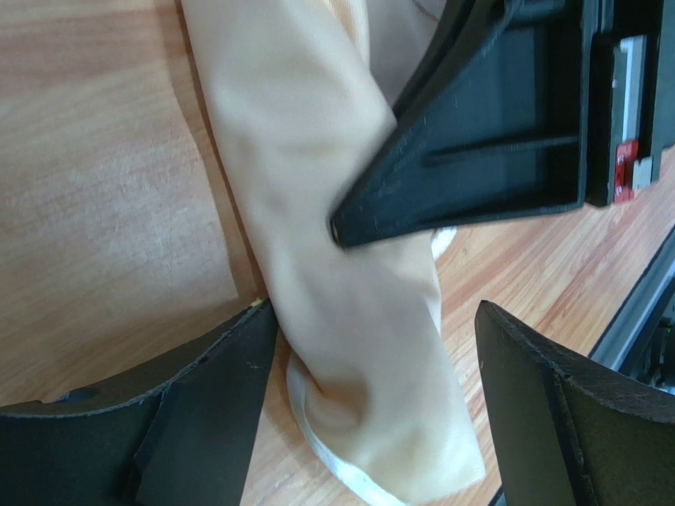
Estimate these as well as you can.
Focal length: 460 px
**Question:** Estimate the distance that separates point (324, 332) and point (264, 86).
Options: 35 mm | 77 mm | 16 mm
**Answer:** 77 mm

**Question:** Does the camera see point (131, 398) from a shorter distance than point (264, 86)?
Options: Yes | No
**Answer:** Yes

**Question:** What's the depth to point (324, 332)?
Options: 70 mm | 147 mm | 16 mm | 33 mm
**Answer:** 147 mm

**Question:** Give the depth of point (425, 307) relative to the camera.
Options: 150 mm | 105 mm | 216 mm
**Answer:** 150 mm

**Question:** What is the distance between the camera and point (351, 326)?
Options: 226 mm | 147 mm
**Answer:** 147 mm

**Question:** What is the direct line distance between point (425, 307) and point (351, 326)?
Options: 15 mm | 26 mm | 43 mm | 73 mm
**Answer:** 26 mm

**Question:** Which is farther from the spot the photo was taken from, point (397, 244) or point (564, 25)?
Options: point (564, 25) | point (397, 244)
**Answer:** point (397, 244)

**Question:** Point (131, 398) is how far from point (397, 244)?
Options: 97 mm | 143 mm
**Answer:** 97 mm

